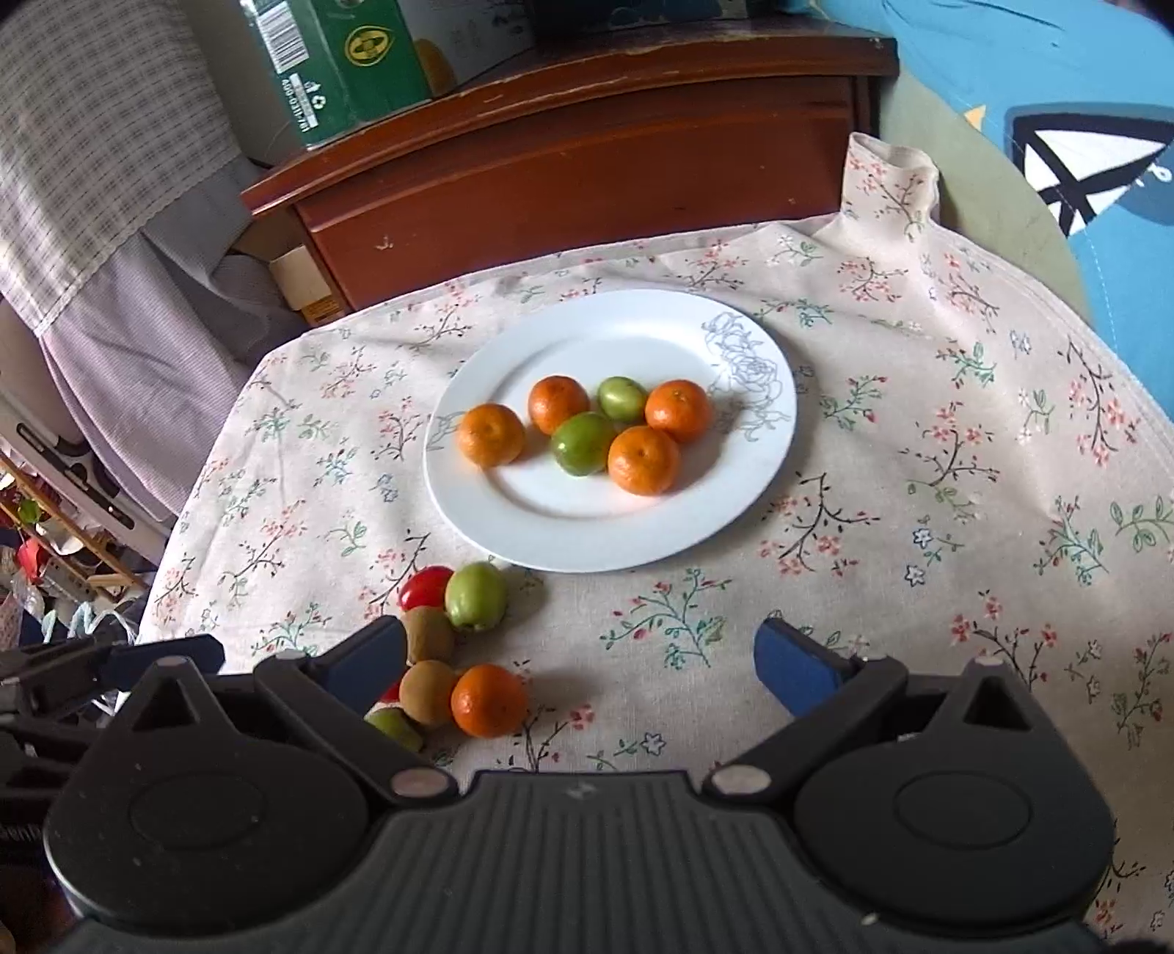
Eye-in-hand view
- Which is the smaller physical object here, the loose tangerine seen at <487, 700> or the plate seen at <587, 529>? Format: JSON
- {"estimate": "loose tangerine"}
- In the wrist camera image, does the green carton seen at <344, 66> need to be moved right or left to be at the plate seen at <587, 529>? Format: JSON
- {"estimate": "right"}
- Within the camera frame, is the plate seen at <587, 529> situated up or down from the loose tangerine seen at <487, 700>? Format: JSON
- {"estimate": "up"}
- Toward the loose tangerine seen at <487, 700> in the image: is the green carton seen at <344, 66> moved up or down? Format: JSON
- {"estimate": "down"}
